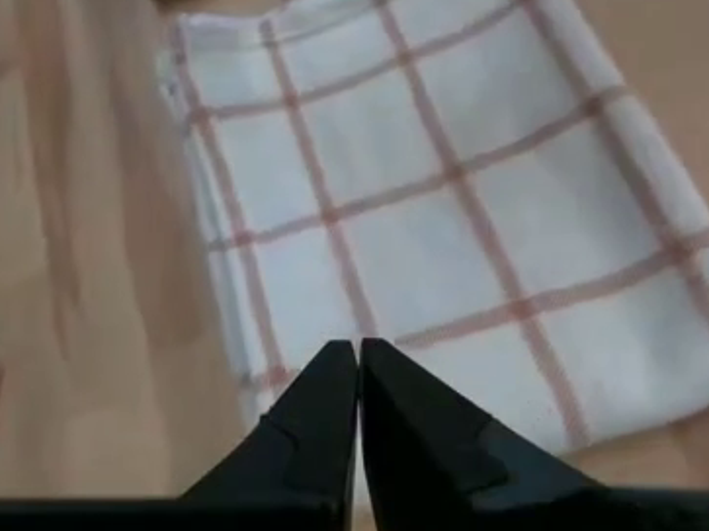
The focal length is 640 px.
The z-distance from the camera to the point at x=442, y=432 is 71 mm.
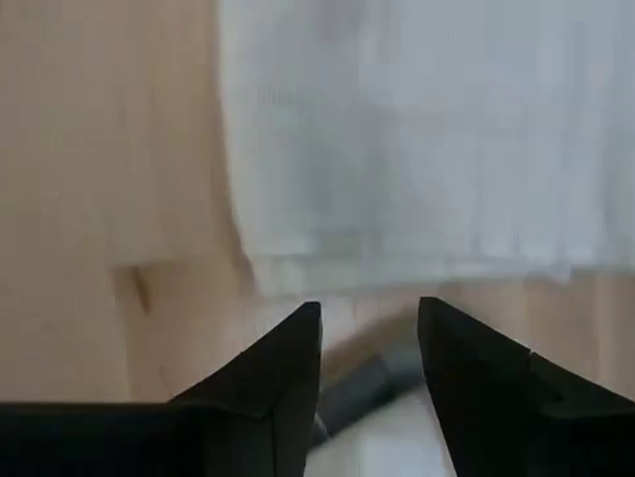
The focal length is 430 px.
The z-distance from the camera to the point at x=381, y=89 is 175 mm.
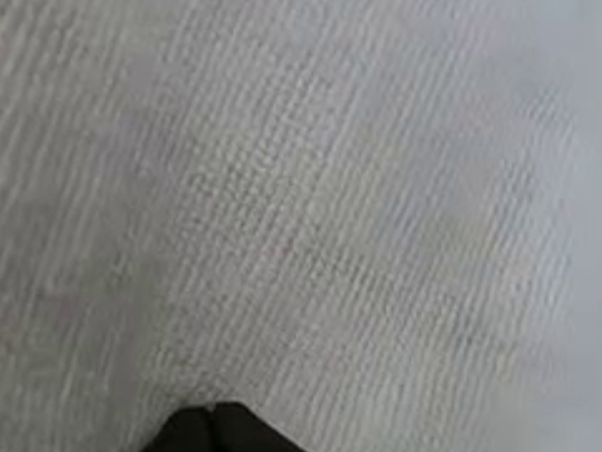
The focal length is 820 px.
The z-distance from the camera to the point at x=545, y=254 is 140 mm.
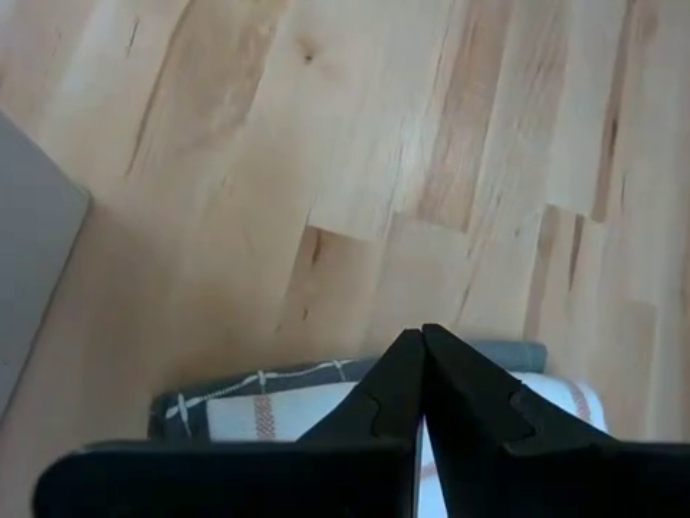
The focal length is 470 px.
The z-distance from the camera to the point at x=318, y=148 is 251 mm.
